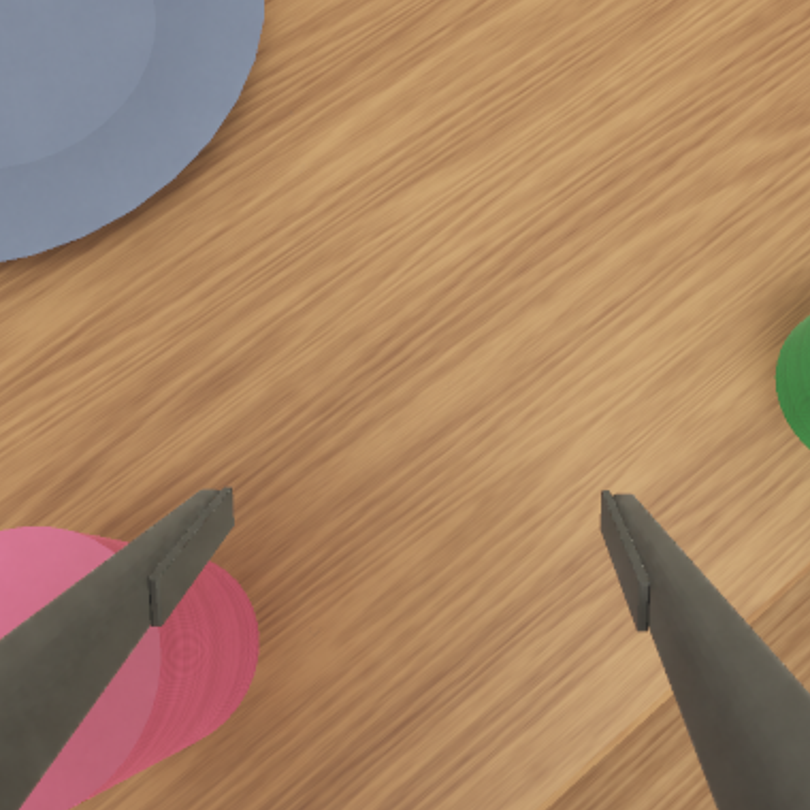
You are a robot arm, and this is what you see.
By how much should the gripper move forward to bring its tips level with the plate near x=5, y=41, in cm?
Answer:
12.9 centimetres ahead.
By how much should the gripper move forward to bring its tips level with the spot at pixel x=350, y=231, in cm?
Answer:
10.9 centimetres ahead.
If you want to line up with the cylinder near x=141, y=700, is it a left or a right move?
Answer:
I'd say left.
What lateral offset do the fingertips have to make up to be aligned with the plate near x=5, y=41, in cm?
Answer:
Probably 13.2 centimetres to the left.
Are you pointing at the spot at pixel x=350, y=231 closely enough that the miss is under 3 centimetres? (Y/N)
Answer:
N
